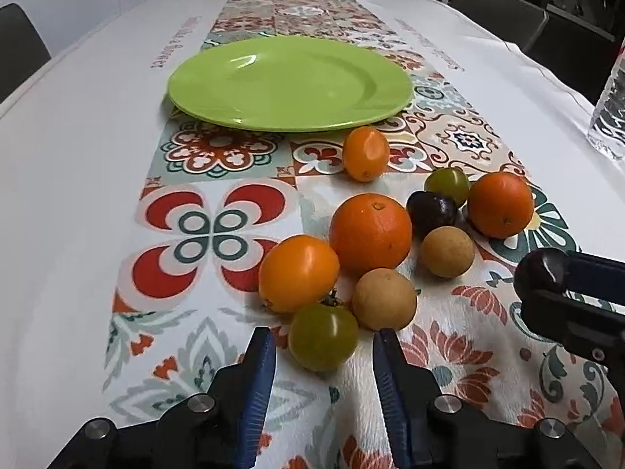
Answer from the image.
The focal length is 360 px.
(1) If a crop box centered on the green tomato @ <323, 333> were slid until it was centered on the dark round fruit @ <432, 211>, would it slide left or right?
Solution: right
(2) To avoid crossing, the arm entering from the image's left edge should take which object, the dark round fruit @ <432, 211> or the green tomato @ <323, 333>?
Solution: the green tomato
